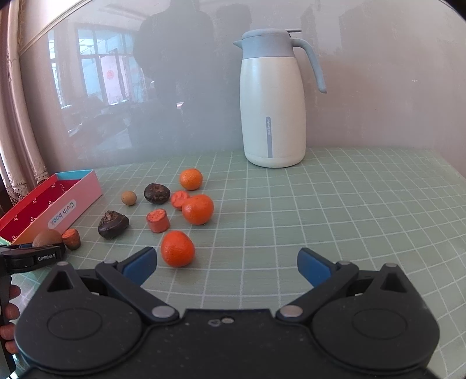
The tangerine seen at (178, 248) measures 1.5 in across.
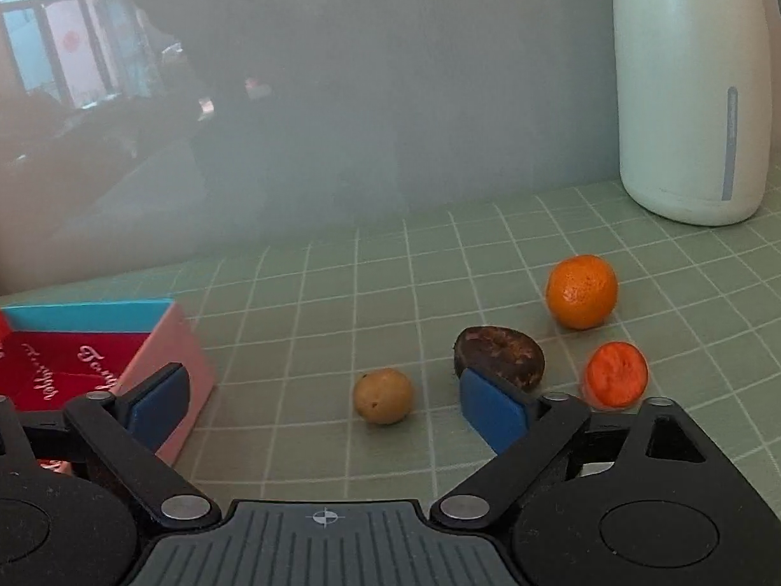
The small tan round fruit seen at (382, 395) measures 1.1 in across.
